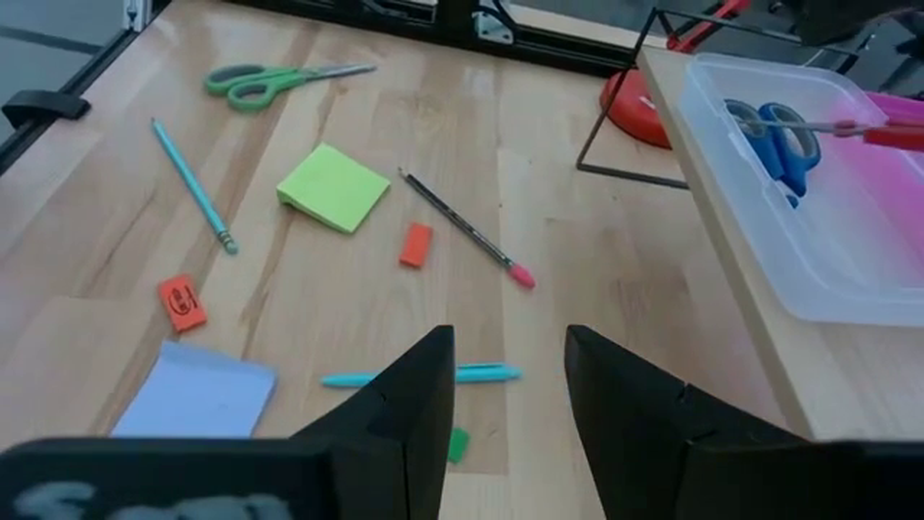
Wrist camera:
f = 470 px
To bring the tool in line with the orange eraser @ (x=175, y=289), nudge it left.
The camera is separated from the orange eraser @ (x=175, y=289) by 34.2 cm.
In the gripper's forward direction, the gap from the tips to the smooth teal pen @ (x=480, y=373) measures 20.0 cm.
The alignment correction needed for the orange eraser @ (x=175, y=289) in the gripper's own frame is 22.3 cm to the left and 8.4 cm down.
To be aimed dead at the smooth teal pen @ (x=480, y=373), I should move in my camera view down.
